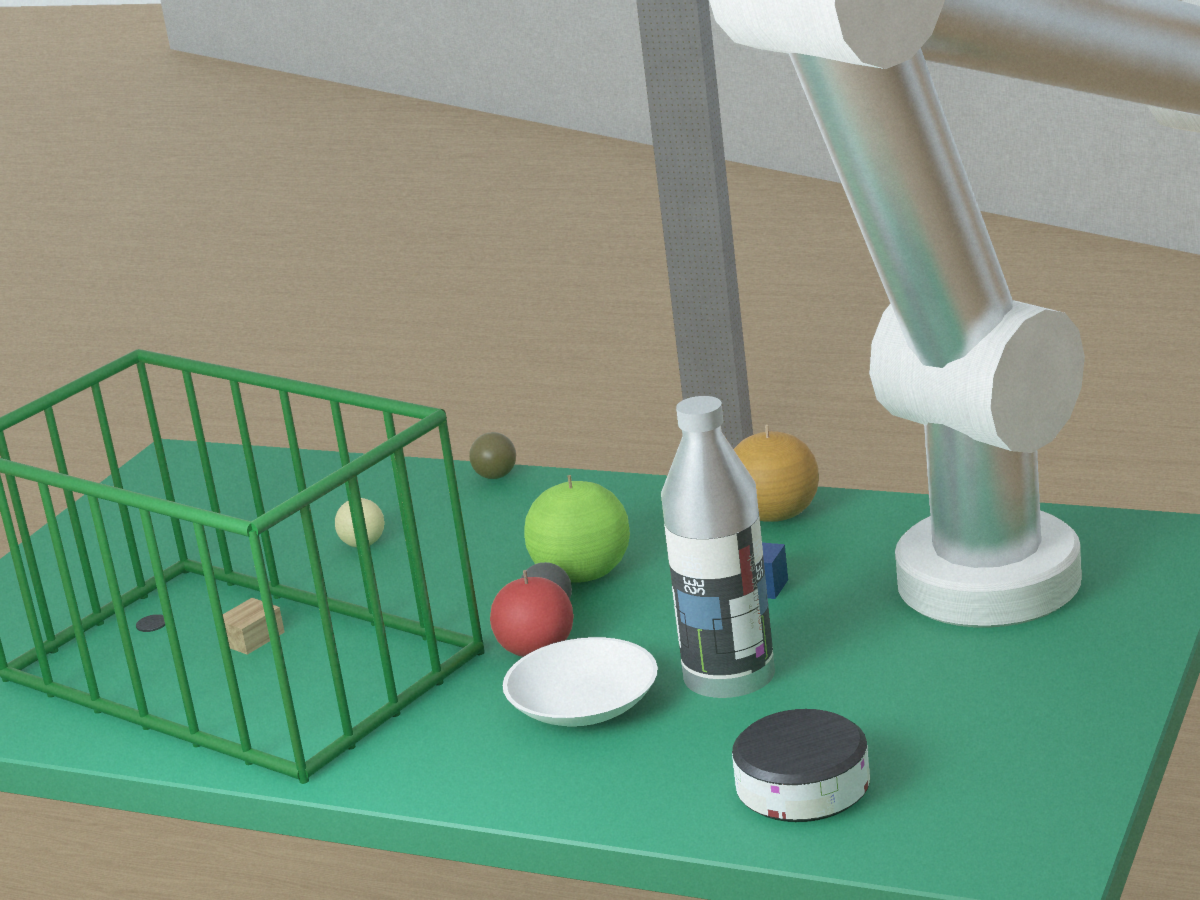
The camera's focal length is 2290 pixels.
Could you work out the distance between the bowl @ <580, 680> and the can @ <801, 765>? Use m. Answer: 0.24 m
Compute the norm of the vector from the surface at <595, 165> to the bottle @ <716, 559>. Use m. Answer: 3.61 m
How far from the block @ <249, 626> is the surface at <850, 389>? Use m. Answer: 2.19 m
